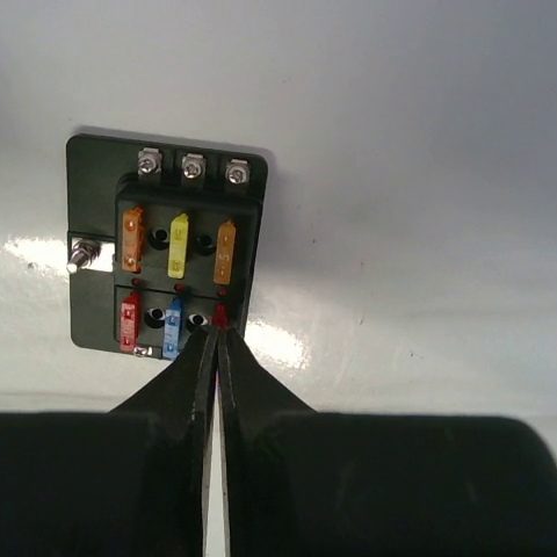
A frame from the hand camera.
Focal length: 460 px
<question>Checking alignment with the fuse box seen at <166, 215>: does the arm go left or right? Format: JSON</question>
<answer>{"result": "left"}</answer>
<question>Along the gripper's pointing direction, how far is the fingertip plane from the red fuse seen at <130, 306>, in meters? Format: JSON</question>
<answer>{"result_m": 0.010}</answer>
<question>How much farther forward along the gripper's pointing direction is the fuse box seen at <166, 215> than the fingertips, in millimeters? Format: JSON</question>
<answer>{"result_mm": 28}</answer>
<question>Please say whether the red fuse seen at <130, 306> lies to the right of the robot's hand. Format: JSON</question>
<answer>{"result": false}</answer>
